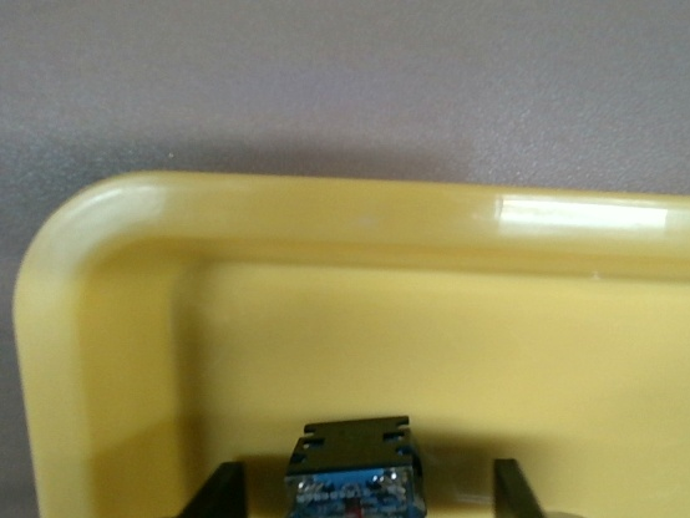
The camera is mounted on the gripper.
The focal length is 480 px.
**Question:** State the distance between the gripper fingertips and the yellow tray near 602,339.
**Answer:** Looks like 8.8 cm.

